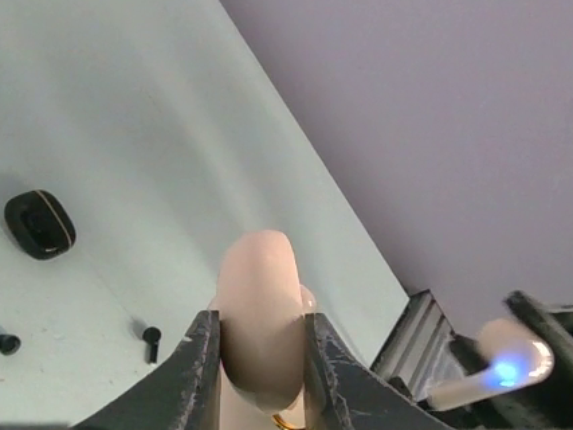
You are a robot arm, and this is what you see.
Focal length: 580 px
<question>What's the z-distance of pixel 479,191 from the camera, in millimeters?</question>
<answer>796 millimeters</answer>
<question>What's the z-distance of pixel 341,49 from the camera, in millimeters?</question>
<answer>810 millimeters</answer>
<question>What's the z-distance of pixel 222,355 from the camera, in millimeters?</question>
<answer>145 millimeters</answer>
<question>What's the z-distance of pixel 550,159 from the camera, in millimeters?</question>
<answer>743 millimeters</answer>
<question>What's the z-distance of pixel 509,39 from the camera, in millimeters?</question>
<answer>718 millimeters</answer>
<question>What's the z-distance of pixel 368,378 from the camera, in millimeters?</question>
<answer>99 millimeters</answer>
